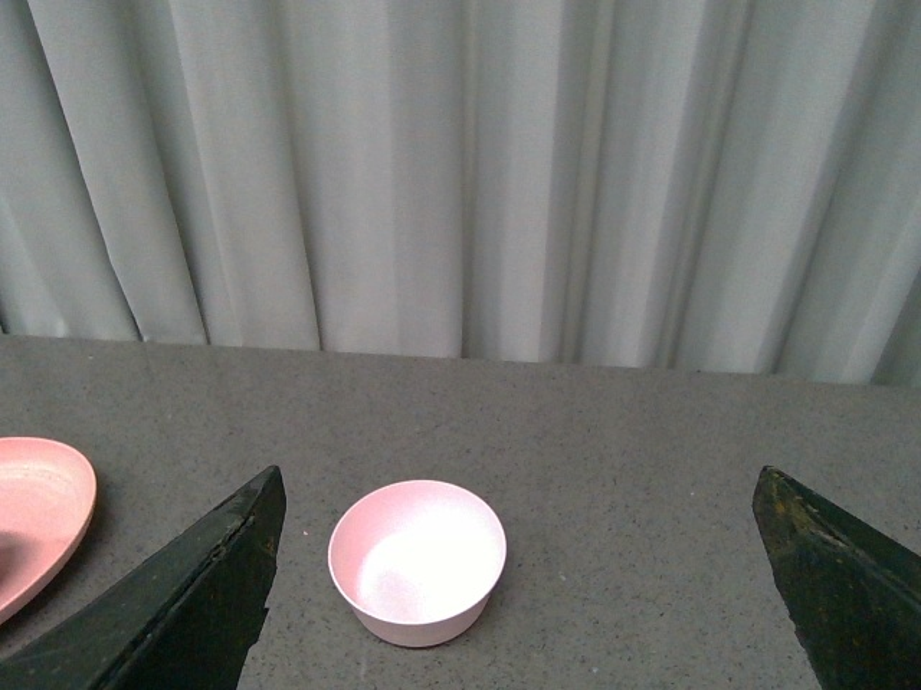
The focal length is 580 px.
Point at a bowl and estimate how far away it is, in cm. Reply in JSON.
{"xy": [416, 561], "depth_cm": 43.4}
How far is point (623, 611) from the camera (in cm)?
40.2
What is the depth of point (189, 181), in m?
0.615
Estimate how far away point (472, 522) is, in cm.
43.1
